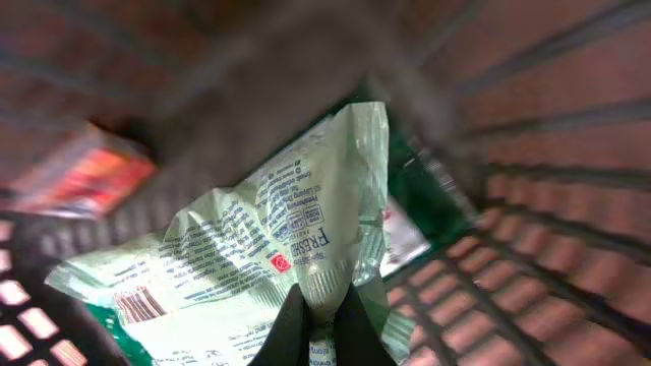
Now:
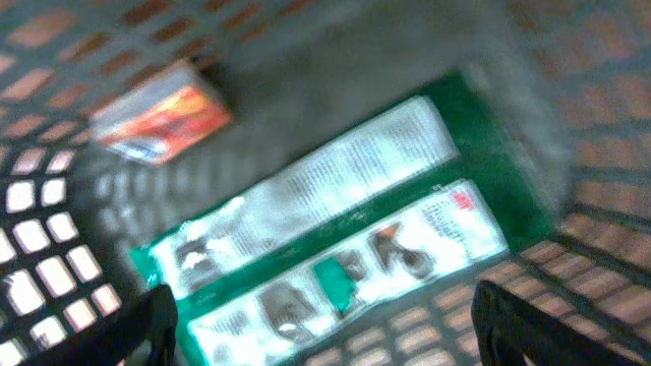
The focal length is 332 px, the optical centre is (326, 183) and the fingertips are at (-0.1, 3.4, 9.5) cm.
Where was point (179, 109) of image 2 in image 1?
[96, 170]
